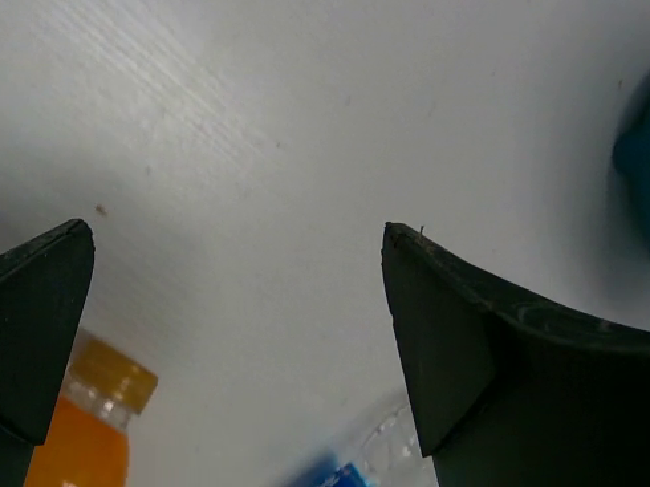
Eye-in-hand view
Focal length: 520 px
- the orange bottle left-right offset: left: 66 mm
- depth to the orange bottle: 251 mm
